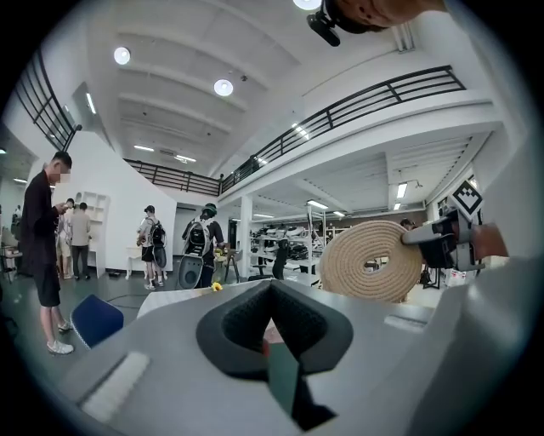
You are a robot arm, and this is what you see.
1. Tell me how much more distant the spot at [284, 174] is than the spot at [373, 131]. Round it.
about 1.2 meters
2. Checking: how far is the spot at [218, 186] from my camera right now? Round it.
about 5.6 meters
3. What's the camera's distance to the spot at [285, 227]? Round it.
about 2.8 meters
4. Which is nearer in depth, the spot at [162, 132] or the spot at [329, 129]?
the spot at [329, 129]
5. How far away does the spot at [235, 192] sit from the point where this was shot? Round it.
about 4.1 meters
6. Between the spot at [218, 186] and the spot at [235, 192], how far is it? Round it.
about 2.0 meters
